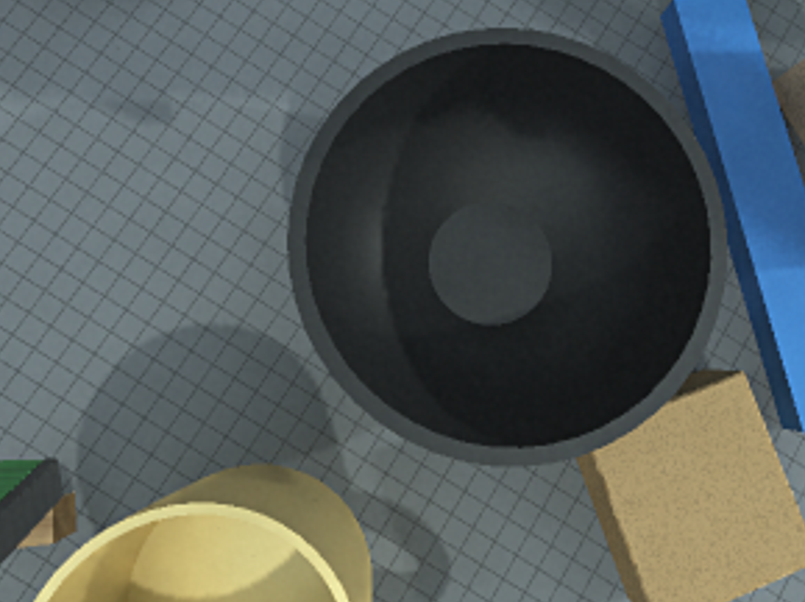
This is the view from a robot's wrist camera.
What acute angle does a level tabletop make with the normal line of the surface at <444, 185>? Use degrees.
52
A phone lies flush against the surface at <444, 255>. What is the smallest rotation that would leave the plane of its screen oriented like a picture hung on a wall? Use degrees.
88
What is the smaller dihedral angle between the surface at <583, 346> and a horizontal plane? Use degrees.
47
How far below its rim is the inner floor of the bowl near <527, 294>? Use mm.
56
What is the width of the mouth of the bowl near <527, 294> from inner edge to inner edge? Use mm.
114
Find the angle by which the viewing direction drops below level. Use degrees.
86
